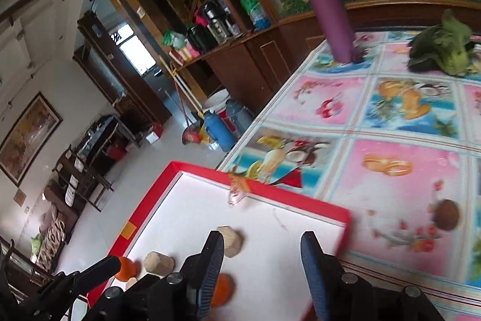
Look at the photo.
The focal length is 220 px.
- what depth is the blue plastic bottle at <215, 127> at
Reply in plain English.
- Looks like 63.2 inches.
